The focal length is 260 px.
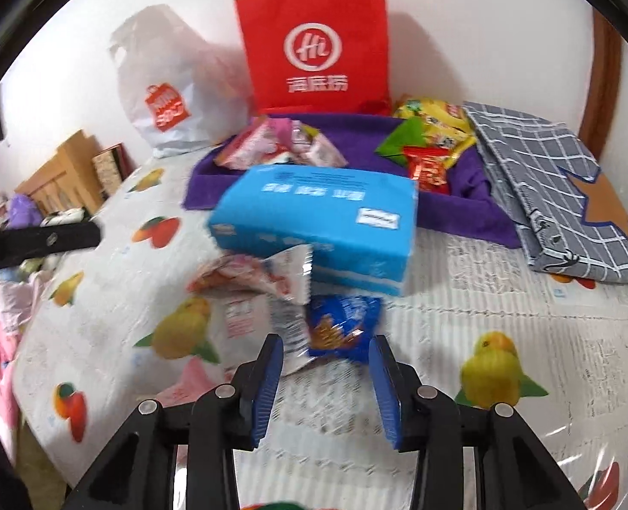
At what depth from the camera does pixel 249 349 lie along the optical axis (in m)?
0.160

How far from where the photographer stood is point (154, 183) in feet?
1.271

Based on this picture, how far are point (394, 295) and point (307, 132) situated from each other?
0.789ft

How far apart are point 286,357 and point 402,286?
0.094 meters

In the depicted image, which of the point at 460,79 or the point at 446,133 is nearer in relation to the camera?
the point at 446,133

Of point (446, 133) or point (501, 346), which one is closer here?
point (501, 346)

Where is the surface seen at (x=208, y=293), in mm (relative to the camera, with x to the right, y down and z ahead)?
(-93, 33, 217)

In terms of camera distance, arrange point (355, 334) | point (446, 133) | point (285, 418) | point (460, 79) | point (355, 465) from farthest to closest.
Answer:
1. point (460, 79)
2. point (446, 133)
3. point (355, 334)
4. point (285, 418)
5. point (355, 465)

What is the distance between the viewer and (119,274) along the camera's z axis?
250mm

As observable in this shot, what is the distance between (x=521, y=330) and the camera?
156 mm

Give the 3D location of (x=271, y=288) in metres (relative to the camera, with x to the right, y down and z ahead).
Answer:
(-0.030, 0.024, 0.184)

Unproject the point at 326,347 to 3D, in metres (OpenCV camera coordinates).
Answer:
(0.007, 0.059, 0.162)

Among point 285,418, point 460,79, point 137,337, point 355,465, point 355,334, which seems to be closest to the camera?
point 355,465

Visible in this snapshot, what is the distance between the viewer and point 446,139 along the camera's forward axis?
28.7 centimetres

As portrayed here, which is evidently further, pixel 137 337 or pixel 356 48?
pixel 356 48

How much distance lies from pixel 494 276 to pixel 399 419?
7.53 inches

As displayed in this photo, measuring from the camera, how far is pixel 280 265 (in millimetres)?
183

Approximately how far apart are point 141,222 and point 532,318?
462 millimetres

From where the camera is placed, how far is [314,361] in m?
0.168

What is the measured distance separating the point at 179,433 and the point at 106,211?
47.7 centimetres

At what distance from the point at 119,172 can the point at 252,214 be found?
0.812 m

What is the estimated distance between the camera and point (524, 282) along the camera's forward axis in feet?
0.601

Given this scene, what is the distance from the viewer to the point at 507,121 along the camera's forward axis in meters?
0.313
